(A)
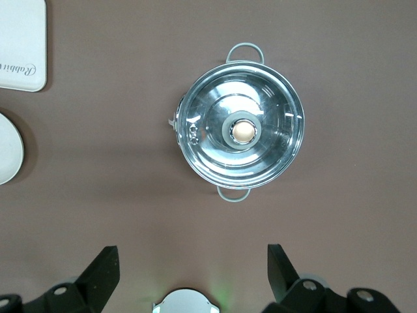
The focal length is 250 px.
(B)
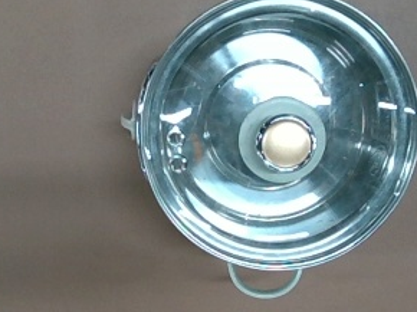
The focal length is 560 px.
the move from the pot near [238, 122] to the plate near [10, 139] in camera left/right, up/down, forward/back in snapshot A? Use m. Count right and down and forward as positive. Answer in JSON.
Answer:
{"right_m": -0.528, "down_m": 0.018, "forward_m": 0.170}
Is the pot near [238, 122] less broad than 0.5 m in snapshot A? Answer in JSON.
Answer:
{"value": true}
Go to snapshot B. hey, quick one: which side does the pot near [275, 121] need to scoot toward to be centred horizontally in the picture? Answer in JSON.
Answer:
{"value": "left"}
